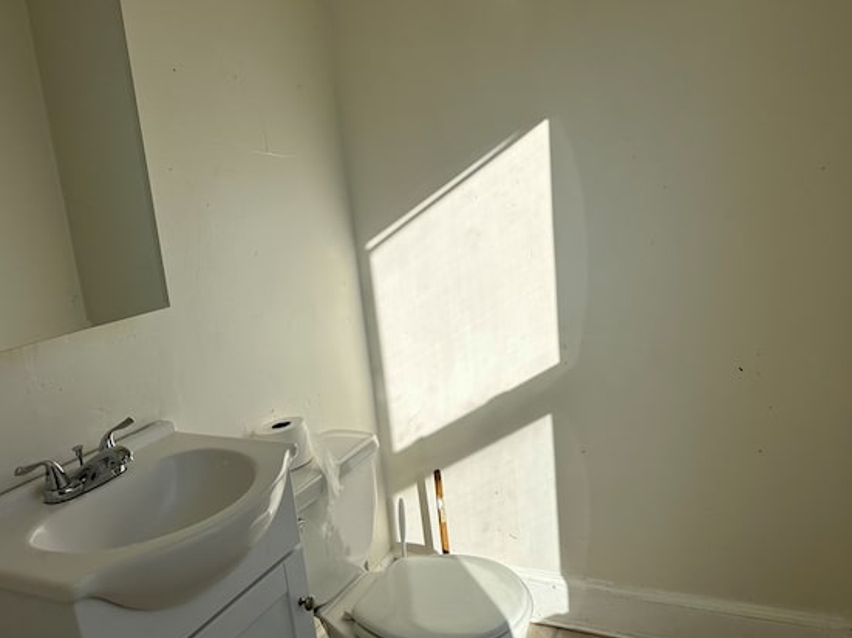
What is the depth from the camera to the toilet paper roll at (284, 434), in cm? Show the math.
Edges: (264, 421), (311, 460)
Physical size across the view ≈ 14.6 cm
Size in the image = sqrt((311 - 264)^2 + (460 - 421)^2) = 61 px
Focal length ≈ 730 px
Distance = focal length * physical size / size in the image = 730 * 14.6 / 61 = 174.7 cm
